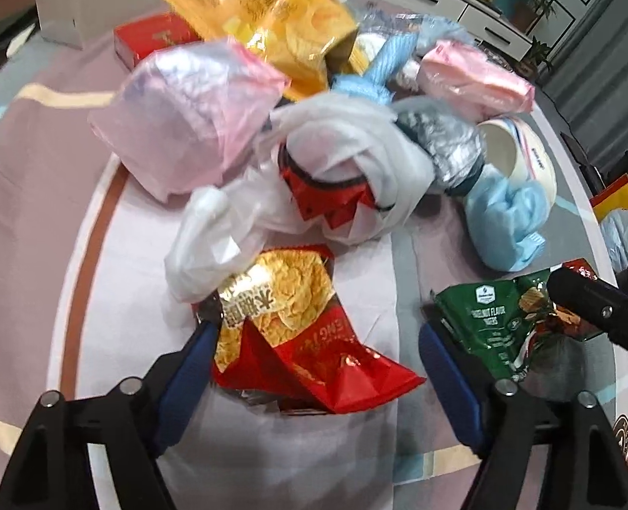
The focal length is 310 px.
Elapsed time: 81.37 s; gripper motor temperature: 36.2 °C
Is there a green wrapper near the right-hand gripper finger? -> Yes, a green wrapper lies beside the right finger.
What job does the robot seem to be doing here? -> Picking up or sorting trash
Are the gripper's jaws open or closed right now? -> Open
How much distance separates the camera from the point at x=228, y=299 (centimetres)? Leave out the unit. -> 11.4
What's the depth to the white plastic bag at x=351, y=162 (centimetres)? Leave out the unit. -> 10.7
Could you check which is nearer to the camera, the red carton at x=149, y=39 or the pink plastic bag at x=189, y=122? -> pink plastic bag
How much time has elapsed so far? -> 81.37 s
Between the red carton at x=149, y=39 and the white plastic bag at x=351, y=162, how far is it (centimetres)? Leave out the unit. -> 18.8
